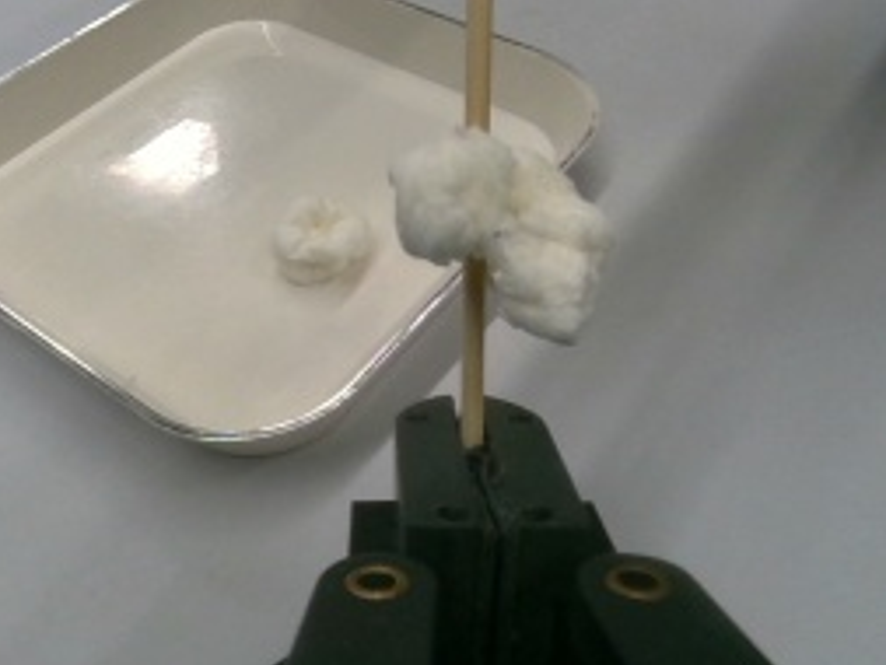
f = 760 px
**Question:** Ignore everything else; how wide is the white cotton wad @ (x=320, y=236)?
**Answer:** ~24 millimetres

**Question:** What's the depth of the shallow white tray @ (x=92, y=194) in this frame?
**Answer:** ~213 millimetres

